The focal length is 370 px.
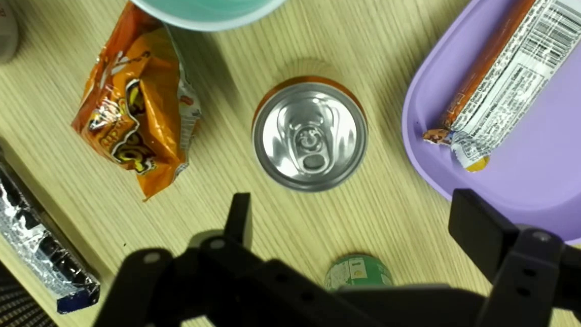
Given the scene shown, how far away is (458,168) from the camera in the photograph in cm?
28.0

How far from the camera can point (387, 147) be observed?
0.920ft

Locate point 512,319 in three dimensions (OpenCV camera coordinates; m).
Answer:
(0.044, 0.031, 0.074)

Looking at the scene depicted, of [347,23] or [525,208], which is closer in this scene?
[347,23]

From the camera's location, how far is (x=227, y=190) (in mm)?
297

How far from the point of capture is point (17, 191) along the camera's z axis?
288mm

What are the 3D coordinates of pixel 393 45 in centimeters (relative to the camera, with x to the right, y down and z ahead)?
(7.0, -8.1, 25.5)

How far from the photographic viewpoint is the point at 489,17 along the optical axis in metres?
0.244

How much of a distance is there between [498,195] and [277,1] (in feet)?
0.782

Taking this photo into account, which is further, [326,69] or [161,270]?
[326,69]

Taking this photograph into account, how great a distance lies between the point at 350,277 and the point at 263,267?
0.674 feet

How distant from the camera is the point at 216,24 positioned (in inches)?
5.59

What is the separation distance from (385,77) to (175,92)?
14.3 cm

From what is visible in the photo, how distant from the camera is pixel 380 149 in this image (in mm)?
281

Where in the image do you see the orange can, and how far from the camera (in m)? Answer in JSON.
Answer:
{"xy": [310, 138], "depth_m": 0.172}

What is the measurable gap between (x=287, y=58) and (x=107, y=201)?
0.189 meters

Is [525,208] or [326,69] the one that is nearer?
[326,69]

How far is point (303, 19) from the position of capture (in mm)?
251
